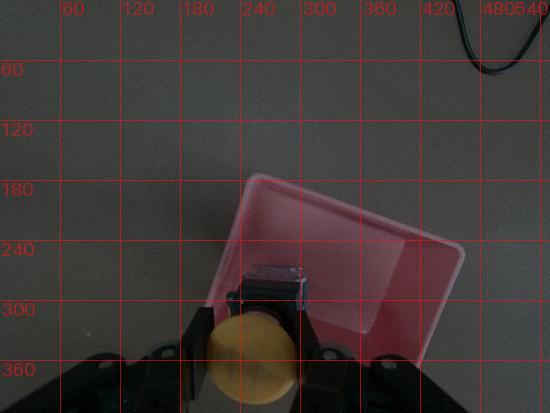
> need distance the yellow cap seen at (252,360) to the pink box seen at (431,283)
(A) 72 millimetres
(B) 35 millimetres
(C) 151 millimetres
(C) 151 millimetres
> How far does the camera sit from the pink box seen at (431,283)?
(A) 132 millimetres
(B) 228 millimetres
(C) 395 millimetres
(B) 228 millimetres
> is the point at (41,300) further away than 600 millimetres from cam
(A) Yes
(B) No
(B) No
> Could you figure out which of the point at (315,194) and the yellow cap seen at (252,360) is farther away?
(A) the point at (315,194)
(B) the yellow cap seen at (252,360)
(A) the point at (315,194)
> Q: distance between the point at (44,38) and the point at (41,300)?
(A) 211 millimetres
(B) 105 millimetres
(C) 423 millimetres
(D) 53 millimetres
(A) 211 millimetres
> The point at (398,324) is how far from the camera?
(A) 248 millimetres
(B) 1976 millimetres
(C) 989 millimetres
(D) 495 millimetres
(A) 248 millimetres
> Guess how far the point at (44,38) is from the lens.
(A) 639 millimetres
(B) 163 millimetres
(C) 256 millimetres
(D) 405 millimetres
(C) 256 millimetres
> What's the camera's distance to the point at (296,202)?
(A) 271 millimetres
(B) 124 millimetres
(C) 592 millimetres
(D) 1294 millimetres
(A) 271 millimetres
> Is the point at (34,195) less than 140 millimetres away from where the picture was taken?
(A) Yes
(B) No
(B) No
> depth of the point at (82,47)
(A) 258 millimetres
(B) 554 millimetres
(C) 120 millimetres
(A) 258 millimetres
